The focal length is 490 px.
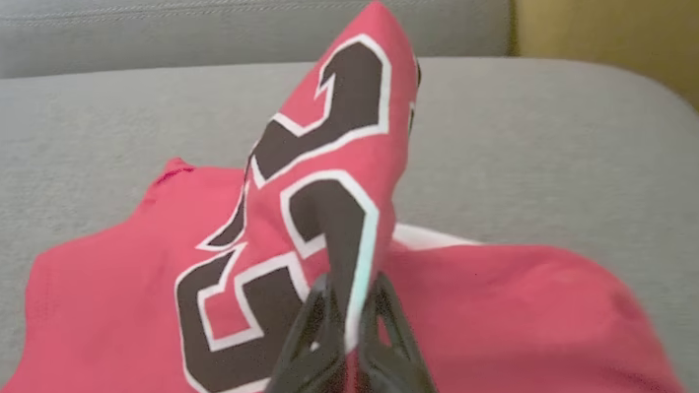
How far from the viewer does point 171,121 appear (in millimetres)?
349

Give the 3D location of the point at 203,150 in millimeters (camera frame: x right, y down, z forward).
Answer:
(-96, -30, 324)

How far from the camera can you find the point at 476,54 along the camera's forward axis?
0.491m

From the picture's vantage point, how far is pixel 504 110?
13.70 inches

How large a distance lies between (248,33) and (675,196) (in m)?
0.381

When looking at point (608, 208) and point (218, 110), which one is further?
point (218, 110)

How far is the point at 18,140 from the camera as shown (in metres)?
0.346

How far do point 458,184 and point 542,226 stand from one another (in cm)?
5.4

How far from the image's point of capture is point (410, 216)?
0.280 metres

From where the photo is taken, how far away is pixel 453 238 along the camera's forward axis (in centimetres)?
26.6

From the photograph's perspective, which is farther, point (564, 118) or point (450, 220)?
point (564, 118)

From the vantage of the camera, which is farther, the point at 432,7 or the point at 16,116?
the point at 432,7

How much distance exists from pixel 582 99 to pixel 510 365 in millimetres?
237

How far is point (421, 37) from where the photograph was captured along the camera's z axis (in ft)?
1.555

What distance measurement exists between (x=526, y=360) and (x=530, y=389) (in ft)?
0.039

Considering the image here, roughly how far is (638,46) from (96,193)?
1.416 ft

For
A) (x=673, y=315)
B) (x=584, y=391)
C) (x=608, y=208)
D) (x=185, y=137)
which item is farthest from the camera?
(x=185, y=137)

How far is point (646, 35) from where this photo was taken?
408 mm

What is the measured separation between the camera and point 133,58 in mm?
496

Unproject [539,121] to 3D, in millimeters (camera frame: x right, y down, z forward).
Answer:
(130, -51, 339)

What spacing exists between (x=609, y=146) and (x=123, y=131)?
32.8 centimetres

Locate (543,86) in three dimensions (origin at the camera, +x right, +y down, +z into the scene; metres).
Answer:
(0.143, -0.081, 0.370)

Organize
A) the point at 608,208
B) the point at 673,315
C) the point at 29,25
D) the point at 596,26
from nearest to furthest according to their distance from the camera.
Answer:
1. the point at 673,315
2. the point at 608,208
3. the point at 596,26
4. the point at 29,25
